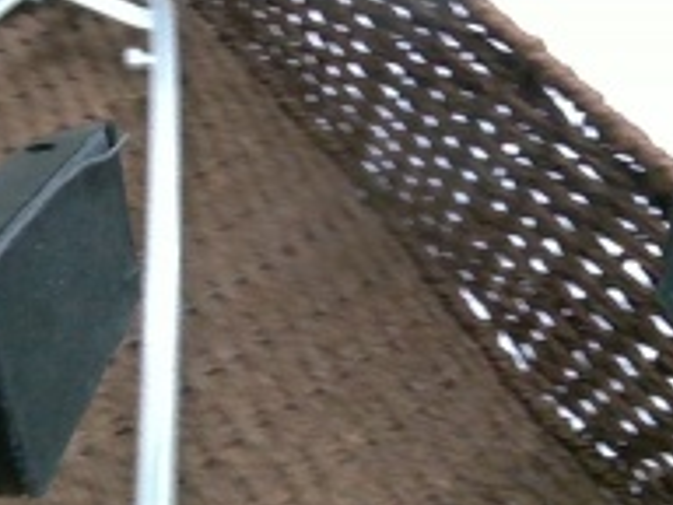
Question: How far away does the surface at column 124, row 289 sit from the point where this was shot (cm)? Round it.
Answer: Approx. 11 centimetres

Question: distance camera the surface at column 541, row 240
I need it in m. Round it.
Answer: Approx. 0.24 metres

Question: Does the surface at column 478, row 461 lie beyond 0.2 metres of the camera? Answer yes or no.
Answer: Yes

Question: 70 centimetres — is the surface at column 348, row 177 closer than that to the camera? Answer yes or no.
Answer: Yes

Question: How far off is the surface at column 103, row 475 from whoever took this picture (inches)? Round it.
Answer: Approx. 9 inches

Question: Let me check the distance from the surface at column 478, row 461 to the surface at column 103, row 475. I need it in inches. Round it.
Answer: Approx. 5 inches

